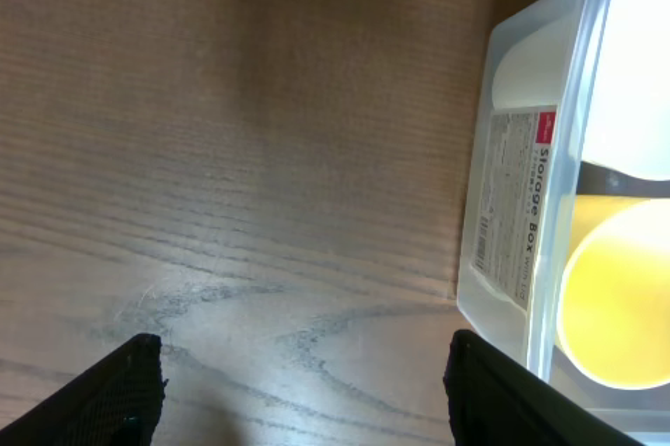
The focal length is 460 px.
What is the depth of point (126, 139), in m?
0.24
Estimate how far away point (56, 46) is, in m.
0.23
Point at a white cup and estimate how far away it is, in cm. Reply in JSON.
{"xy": [663, 118], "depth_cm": 17.7}
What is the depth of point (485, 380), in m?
0.07
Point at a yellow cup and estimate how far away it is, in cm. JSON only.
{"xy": [651, 278], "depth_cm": 20.3}
